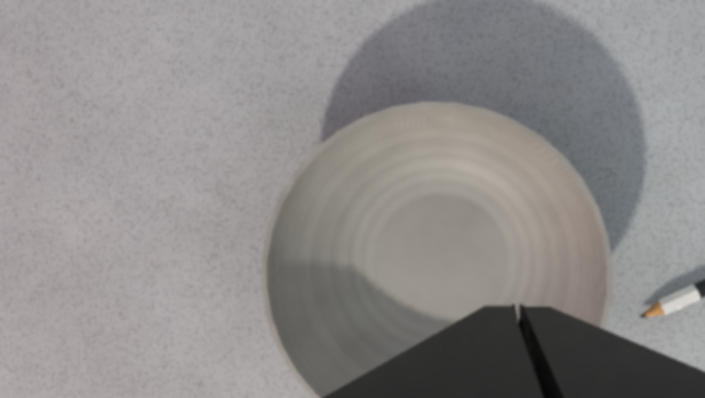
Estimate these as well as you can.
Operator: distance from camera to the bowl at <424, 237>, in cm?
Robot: 40.9 centimeters.
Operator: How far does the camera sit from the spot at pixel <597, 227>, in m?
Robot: 0.350 meters.
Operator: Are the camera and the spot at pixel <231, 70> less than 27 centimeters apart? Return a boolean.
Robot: False
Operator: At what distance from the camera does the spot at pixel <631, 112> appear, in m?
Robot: 0.378 meters.
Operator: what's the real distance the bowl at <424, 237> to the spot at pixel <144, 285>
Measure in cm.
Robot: 17.4 centimeters.
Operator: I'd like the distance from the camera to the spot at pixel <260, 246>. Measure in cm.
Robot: 43.5 centimeters.
